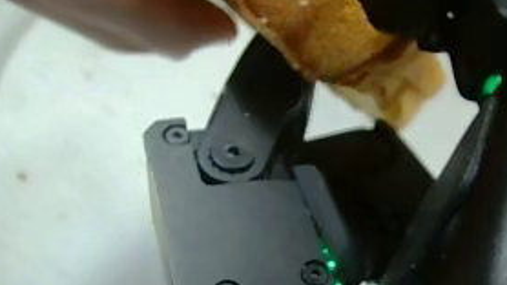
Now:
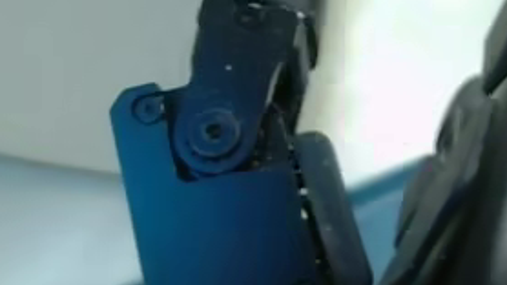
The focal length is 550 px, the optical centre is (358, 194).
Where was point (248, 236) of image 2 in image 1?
moved
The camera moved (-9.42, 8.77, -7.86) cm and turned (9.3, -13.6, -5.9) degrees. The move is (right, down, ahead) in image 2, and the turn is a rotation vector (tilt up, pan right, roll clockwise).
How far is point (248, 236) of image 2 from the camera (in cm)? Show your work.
In image 1: it moved, so can't triangulate
Estimated depth ≈ 7.4 cm
